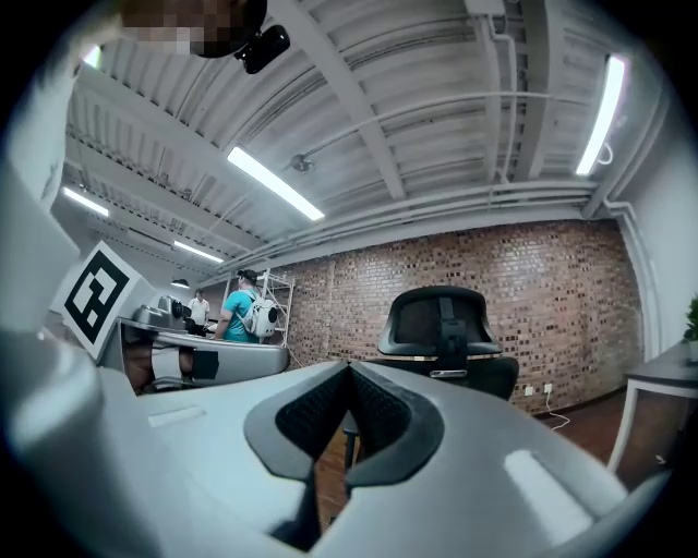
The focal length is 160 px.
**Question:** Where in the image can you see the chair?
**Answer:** [445, 336]

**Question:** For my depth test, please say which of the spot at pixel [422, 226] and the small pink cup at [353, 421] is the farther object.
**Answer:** Not in the image.

